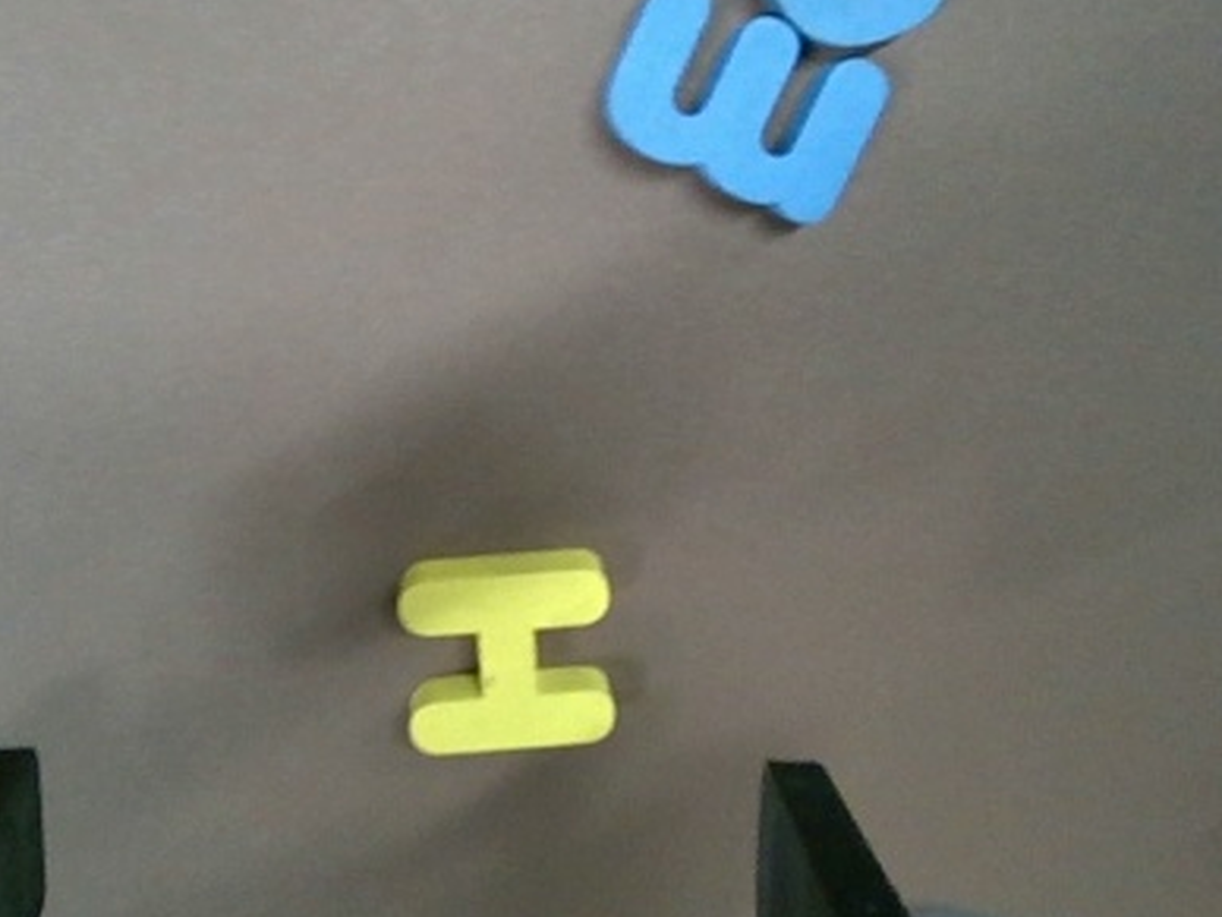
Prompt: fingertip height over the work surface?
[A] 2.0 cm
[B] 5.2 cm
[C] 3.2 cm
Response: C

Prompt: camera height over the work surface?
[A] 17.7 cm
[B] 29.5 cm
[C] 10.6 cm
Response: A

